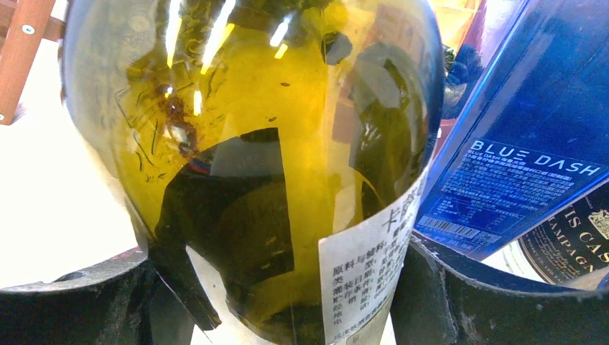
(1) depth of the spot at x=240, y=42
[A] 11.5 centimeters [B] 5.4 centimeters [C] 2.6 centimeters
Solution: B
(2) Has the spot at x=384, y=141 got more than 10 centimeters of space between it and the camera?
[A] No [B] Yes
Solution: A
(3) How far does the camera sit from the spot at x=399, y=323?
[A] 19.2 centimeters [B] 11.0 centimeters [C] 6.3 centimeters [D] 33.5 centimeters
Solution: B
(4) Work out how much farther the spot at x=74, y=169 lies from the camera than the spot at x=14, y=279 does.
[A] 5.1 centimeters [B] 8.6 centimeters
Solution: A
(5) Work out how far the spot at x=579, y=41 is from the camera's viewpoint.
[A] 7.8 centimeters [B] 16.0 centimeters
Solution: A
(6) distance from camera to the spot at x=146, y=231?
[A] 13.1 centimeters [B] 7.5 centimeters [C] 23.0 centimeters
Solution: B
